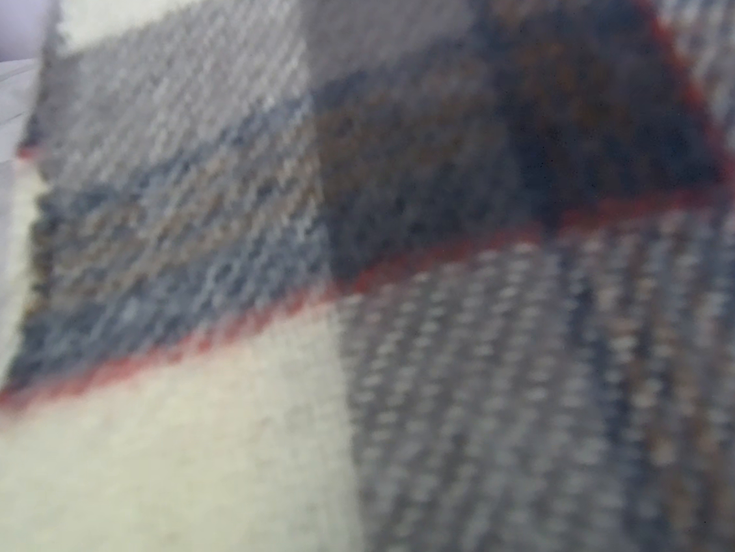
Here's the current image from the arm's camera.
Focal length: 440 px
1. Figure out the distance from the fingertips to the cloth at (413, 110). Use centimeters. A rough figure will do.
8 cm
